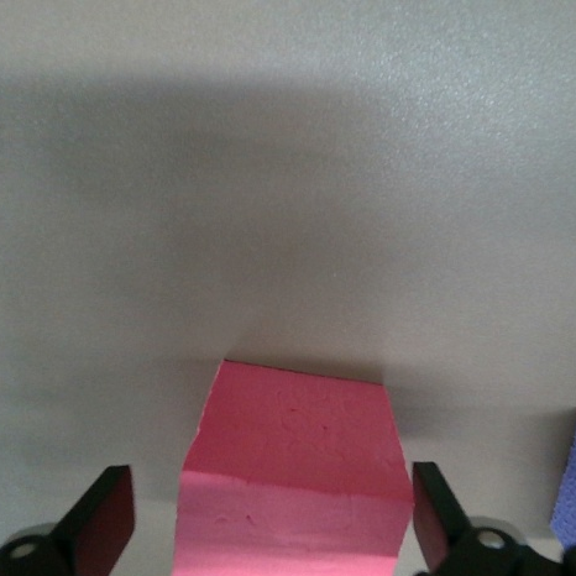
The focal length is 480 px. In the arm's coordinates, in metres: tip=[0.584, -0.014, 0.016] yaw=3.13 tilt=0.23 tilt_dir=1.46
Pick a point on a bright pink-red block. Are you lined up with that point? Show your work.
Bright pink-red block: at (294, 499)
Spot straight below the gripper: (273, 472)
Offset right in the image ≈ 0.009 m
Offset up in the image ≈ 0.024 m (measured in the arm's xy plane; from this camera angle, the point appears below the landing spot)
Image right, in the arm's axes = (cos(yaw), sin(yaw)) = (cos(3.13), sin(3.13)) = (-1.000, 0.012)
Image up, in the arm's axes = (-sin(yaw), cos(yaw)) = (-0.012, -1.000)
Move = offset right × image right + offset up × image up = 0.009 × (-1.000, 0.012) + 0.024 × (-0.012, -1.000) = (-0.009, -0.024) m
Goal = tip + move = (0.584, -0.014) + (-0.009, -0.024) = (0.575, -0.038) m
Distance to move = √((-0.009)² + (-0.024)²) = 0.026 m
Lined up (within 0.02 m)? 0.026 ≥ 0.02, so no
